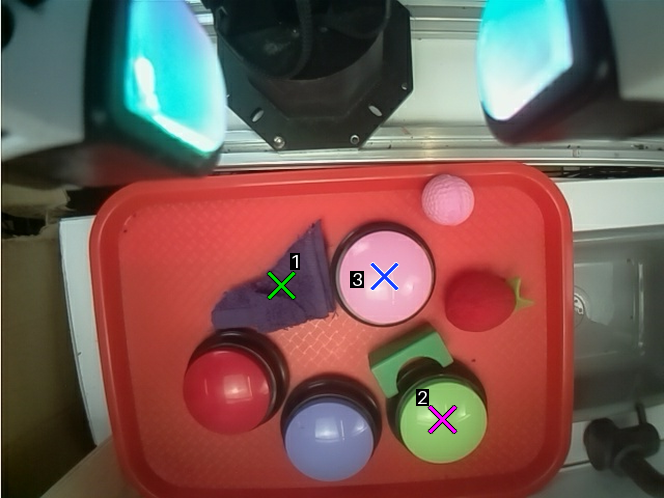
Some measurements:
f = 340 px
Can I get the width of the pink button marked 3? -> 7.8 cm
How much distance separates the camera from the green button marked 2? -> 26.2 cm
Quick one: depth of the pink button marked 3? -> 26.3 cm
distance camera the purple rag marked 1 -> 27.7 cm
